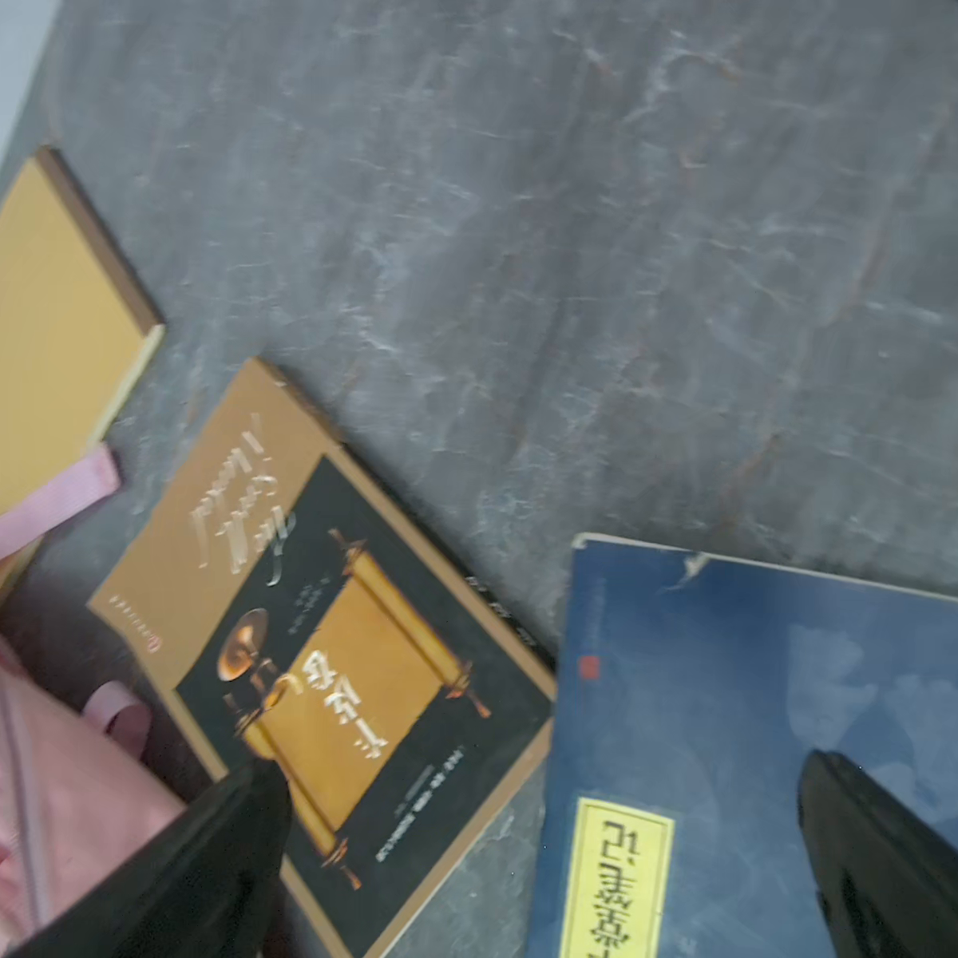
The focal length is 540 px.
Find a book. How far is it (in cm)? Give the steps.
Location: (322, 650)
Edge pixels: (159, 503), (472, 843)
Size in the image = sqrt((472 - 159)^2 + (843 - 503)^2) = 462 px
Physical size: about 21.0 cm
Depth = focal length * physical size / size in the image = 540 * 21.0 / 462 = 24.5 cm
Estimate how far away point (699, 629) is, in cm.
16.6
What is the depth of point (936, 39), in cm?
16.1
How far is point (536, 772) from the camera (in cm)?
20.6
